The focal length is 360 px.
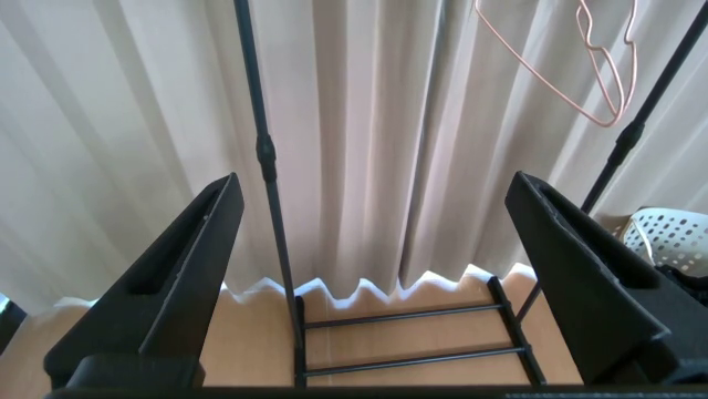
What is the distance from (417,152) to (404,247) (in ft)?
1.318

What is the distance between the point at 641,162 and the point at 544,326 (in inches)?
25.38

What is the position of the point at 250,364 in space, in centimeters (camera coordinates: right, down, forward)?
(-33.5, 56.2, 124.1)

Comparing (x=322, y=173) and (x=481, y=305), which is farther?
(x=481, y=305)

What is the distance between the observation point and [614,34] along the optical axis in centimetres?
78.0

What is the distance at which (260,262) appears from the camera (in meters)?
1.354

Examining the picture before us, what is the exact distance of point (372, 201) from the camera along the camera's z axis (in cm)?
114.5

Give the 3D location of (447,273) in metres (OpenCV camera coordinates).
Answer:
(0.381, 0.284, 1.406)

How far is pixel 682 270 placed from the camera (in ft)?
4.510

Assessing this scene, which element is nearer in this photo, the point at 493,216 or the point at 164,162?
the point at 164,162

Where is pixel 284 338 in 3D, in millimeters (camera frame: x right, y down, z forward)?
(-230, 500, 1311)

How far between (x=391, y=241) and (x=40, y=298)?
1.302 metres

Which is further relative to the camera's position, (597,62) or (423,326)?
(423,326)

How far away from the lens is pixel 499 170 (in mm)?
1105

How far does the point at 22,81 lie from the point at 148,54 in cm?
30.0

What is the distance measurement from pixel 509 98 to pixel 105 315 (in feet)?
3.006

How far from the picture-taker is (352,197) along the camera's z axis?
108.9cm

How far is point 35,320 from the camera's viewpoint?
1385 mm

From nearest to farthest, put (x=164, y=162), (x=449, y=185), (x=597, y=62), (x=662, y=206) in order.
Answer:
(x=597, y=62) < (x=164, y=162) < (x=449, y=185) < (x=662, y=206)

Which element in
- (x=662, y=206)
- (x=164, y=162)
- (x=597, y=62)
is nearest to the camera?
(x=597, y=62)

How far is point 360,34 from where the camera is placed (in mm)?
758

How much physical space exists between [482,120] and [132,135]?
886 mm

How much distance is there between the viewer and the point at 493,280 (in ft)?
4.723
